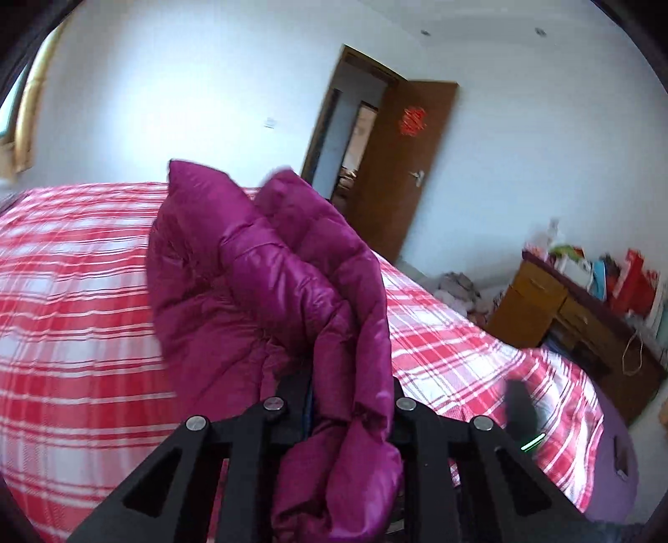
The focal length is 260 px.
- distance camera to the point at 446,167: 1.76 m.
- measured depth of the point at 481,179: 1.57 m.
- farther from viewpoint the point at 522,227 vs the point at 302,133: The point at 302,133.
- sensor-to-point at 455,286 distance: 1.79 m.
